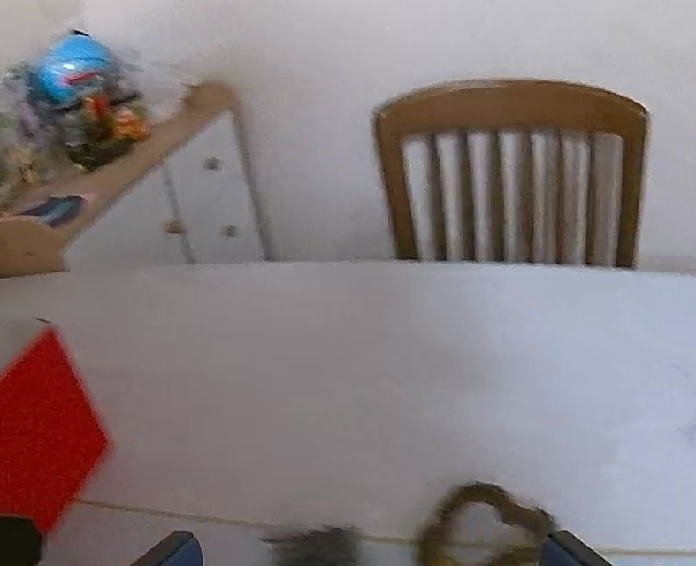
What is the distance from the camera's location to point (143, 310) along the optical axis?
615 millimetres

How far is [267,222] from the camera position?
1.373m

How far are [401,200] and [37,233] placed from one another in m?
0.613

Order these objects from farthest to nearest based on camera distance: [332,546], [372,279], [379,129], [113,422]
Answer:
[379,129], [372,279], [113,422], [332,546]

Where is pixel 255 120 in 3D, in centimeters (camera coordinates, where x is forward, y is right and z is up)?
(126.6, -18.1, 32.1)

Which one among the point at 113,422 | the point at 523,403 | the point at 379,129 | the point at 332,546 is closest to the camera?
the point at 332,546

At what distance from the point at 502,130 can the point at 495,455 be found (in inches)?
31.14

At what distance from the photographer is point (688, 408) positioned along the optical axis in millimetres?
390

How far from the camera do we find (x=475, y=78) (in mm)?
1127

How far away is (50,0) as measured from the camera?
1176 millimetres

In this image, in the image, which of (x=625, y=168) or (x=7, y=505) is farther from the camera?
(x=625, y=168)

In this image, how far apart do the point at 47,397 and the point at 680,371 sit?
429mm

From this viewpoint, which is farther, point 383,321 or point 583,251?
point 583,251

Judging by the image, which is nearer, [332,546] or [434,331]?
[332,546]

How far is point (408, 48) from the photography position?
1.128 m

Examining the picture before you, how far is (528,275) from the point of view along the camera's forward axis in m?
0.556

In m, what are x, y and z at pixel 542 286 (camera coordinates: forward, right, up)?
(0.539, 0.162, 0.000)

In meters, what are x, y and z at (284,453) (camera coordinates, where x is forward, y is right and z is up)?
(0.418, -0.042, -0.109)

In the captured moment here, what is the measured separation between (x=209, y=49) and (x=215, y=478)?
1004 millimetres

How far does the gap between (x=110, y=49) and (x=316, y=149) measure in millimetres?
479

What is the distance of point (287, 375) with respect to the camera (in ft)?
1.607

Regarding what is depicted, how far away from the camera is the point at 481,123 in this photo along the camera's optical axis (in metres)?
1.060

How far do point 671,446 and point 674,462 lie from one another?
0.014 metres
